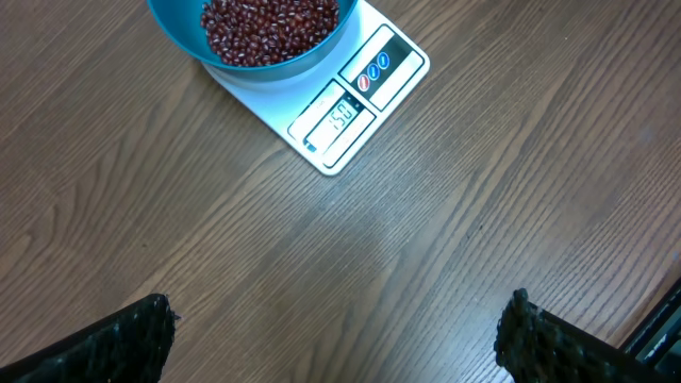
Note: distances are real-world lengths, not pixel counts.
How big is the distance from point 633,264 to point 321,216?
0.978 feet

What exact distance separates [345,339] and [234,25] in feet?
0.98

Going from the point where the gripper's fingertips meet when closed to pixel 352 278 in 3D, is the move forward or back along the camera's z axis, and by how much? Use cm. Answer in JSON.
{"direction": "forward", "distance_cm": 23.2}

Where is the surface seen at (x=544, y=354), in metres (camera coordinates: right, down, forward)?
(0.045, 0.036, 0.077)

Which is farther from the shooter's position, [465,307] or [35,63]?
[35,63]

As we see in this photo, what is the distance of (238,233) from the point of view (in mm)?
334

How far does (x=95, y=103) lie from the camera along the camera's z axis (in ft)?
1.16

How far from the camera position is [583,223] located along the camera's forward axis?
32.7cm

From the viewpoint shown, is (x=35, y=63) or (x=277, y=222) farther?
(x=35, y=63)

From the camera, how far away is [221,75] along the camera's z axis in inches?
12.10

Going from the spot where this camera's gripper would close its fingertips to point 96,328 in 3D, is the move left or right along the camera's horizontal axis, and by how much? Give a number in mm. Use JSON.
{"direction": "left", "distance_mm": 50}

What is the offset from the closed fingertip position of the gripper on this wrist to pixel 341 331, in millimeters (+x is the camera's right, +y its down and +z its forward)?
(0, 96, 228)

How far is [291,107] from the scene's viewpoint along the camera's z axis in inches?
12.65

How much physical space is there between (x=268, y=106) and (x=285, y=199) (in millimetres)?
89

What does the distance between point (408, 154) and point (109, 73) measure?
12.54 inches

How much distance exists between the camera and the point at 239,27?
297 millimetres

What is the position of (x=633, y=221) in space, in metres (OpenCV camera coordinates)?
(0.278, 0.028, 0.326)

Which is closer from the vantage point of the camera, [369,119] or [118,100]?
[369,119]

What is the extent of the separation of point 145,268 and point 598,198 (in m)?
0.44

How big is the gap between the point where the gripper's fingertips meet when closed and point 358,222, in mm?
238

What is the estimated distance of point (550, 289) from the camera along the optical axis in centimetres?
32.2

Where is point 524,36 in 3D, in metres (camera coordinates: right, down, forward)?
(0.184, -0.158, 0.346)

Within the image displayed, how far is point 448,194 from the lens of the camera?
333 mm

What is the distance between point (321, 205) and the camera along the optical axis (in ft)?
1.10

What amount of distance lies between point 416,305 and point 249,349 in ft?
0.53
